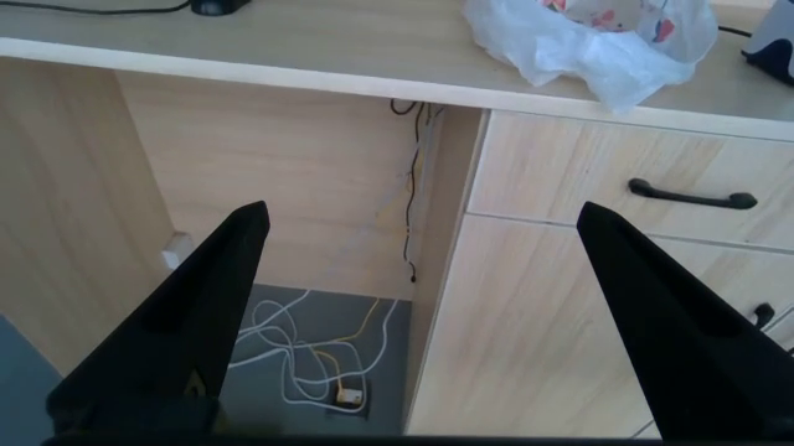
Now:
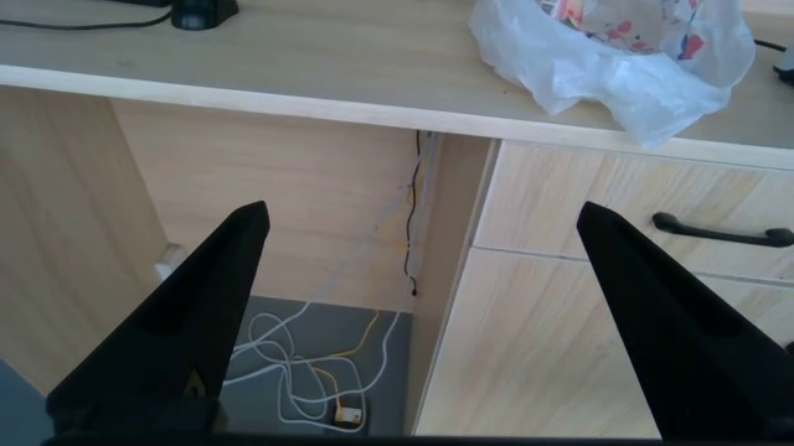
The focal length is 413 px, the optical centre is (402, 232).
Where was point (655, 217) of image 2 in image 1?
[631, 183]
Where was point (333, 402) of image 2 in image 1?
[334, 383]
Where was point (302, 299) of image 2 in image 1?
[302, 287]
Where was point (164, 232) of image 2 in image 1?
[170, 220]
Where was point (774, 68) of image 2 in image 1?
[742, 52]
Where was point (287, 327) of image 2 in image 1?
[289, 313]
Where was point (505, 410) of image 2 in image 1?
[499, 380]
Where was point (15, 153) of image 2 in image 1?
[35, 137]
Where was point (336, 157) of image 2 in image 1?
[338, 146]
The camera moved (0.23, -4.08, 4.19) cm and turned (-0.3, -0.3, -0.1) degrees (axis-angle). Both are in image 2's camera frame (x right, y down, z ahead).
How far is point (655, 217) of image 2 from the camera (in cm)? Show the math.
Match in image 1: (631, 183)
Lens distortion: small
With the camera's turn undone = (631, 183) rotated by (0.3, 0.3, 0.1) degrees = (634, 181)
Disparity in y = 181 - 217 = -36 px
Pixels from centre = 181 - 232 = -51 px
Depth = (focal length * move down - pixels from centre * move ahead) / disparity = (413 * (-4.08) - (-51) * 4.19) / (-36) = (-1685.04 - (-213.69)) / (-36) = -1471.35 / (-36) = 40.9 cm
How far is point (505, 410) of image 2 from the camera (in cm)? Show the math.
Match in image 1: (499, 380)
Lens distortion: small
With the camera's turn undone = (499, 380) rotated by (0.3, 0.3, 0.1) degrees = (501, 378)
Disparity in y = 378 - 410 = -32 px
Pixels from centre = 378 - 232 = 146 px
Depth = (focal length * move down - pixels from centre * move ahead) / disparity = (413 * (-4.08) - 146 * 4.19) / (-32) = (-1685.04 - 611.74) / (-32) = -2296.78 / (-32) = 71.8 cm
